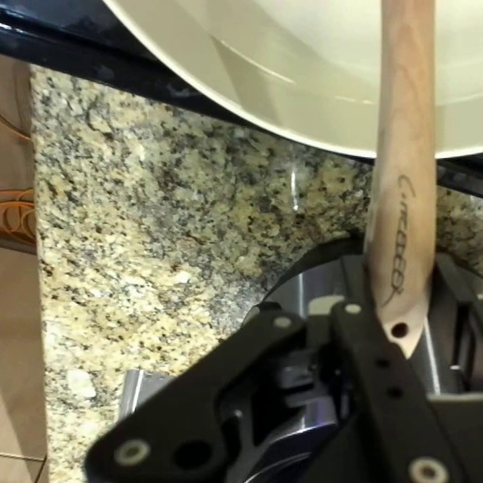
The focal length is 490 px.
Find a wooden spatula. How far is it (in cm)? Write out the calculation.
Position in the image: (401, 223)
Opposite edges: (373, 175), (435, 179)
Size in pixels = sqrt((435 - 373)^2 + (179 - 175)^2) = 62 px
Physical size ≈ 2.0 cm
Depth = focal length * physical size / size in pixels = 490 * 2.0 / 62 = 15.8 cm
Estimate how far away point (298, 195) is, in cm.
40.0
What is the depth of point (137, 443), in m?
0.083
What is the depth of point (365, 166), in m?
0.380
